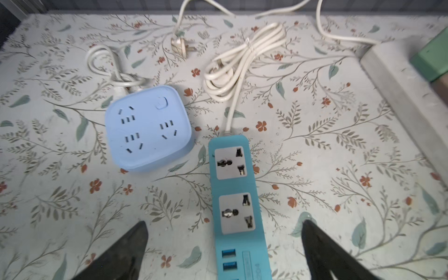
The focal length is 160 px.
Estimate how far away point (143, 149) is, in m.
0.185
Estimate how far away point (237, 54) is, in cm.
24.4
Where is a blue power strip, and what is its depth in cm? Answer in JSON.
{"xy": [240, 241], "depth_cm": 15.1}
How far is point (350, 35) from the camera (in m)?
0.290
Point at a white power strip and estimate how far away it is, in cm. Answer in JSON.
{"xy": [392, 60], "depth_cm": 22.7}
